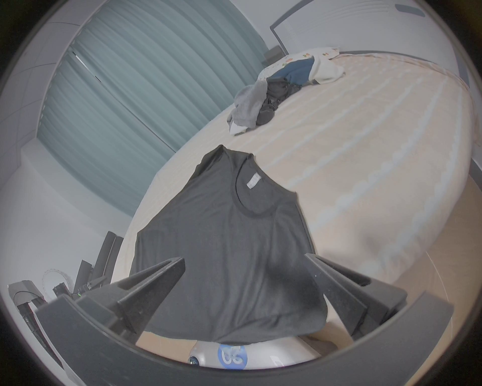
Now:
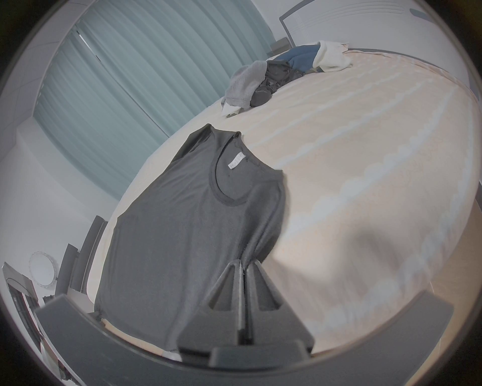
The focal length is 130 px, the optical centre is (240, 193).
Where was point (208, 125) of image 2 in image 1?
[221, 146]
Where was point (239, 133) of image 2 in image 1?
[251, 154]
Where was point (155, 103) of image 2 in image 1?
[159, 119]
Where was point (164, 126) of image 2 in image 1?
[168, 141]
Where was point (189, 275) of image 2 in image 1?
[229, 275]
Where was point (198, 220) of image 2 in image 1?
[230, 232]
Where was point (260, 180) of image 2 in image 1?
[277, 198]
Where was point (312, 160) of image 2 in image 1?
[315, 180]
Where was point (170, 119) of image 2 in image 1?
[174, 134]
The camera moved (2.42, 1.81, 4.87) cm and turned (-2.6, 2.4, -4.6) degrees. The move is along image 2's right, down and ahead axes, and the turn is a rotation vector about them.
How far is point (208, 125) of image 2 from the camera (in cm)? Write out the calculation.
In image 1: (221, 146)
Lens distortion: too large to triangulate
Depth: about 33.0 cm
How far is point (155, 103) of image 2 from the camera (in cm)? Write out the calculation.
In image 1: (159, 119)
Lens distortion: too large to triangulate
Depth: about 112.3 cm
